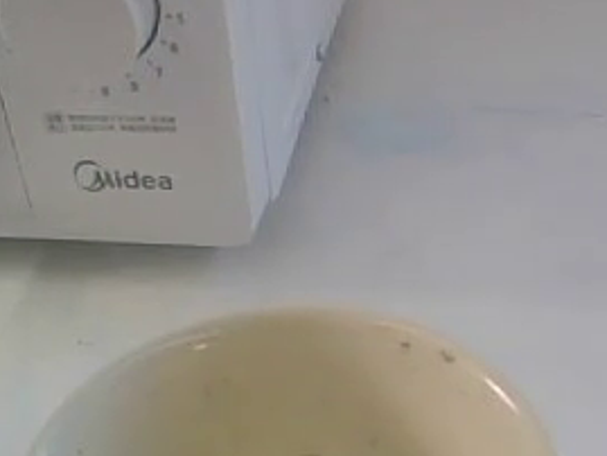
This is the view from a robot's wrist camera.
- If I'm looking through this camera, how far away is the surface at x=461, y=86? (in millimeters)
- 509 millimeters
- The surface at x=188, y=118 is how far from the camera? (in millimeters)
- 360 millimeters
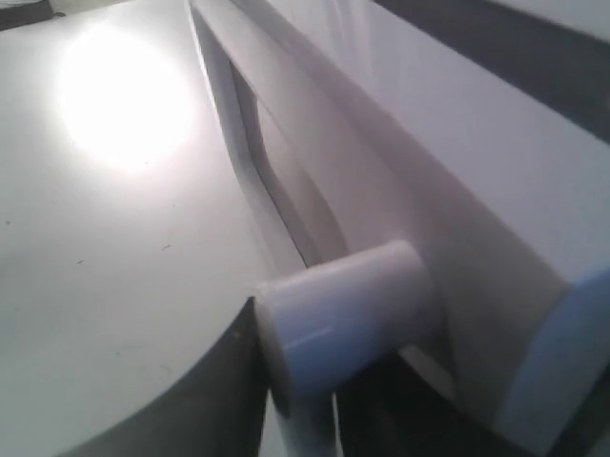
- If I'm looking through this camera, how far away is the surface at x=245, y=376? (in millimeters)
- 81 millimeters
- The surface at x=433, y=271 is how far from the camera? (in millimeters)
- 82 millimeters
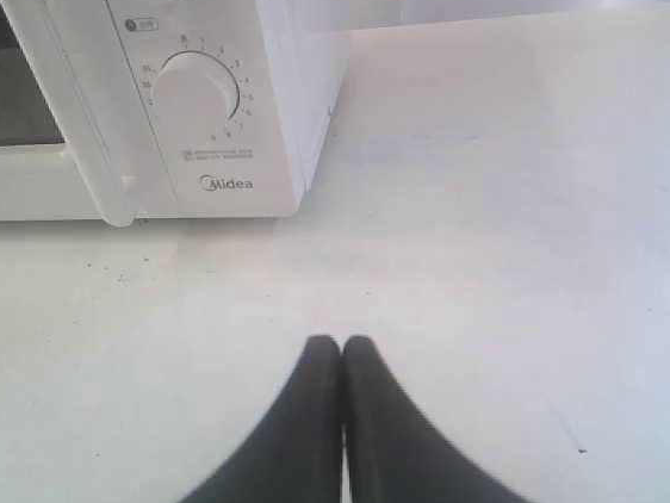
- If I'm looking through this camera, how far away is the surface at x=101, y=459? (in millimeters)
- 285 millimeters
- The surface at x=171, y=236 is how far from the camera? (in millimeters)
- 415 millimeters
